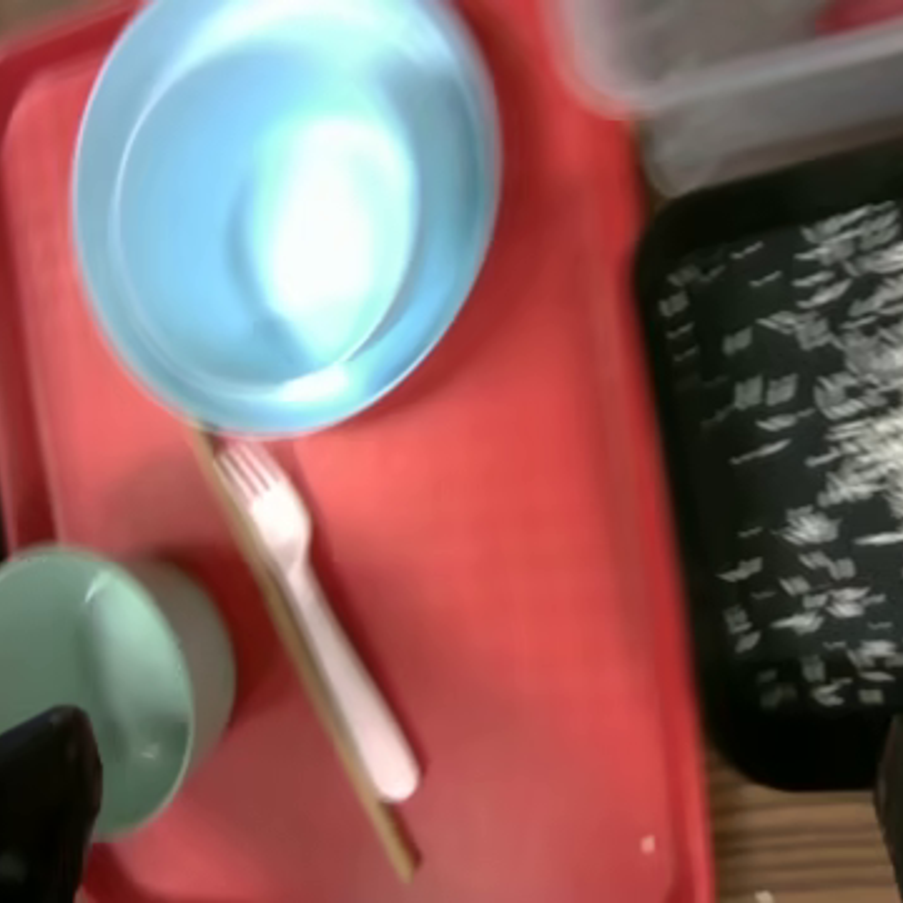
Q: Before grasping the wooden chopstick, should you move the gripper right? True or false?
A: false
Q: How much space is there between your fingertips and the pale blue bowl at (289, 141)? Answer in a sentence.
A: The fingertips are 11 in from the pale blue bowl.
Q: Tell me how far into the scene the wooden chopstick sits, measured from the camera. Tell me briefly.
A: Maybe 13 in.
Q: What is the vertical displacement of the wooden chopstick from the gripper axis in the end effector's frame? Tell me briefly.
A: Roughly 8 in down.
